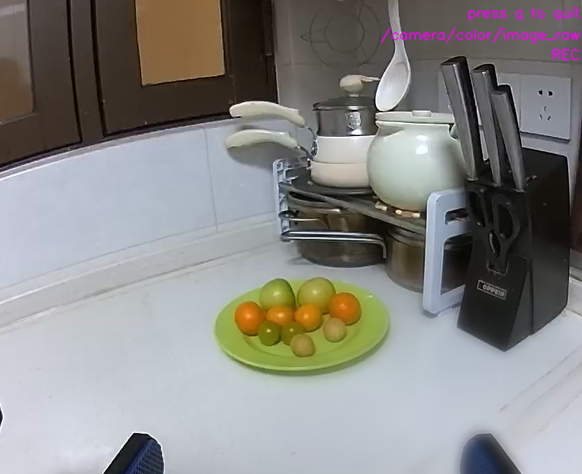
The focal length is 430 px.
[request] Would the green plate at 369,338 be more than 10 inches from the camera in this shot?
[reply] yes
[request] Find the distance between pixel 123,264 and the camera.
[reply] I'd estimate 28.5 inches.
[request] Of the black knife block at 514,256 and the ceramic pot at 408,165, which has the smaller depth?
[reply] The black knife block is closest.
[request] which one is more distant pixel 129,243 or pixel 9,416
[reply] The farther one is pixel 129,243.
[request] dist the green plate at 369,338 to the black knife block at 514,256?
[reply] Around 7.7 inches.
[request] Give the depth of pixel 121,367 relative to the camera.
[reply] Approximately 19.2 inches.
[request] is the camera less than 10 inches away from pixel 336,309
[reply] no
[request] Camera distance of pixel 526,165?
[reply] Somewhere near 16.7 inches.
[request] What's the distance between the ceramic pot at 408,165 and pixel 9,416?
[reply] Somewhere around 23.0 inches.
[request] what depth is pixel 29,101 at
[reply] It's roughly 25.4 inches from the lens.
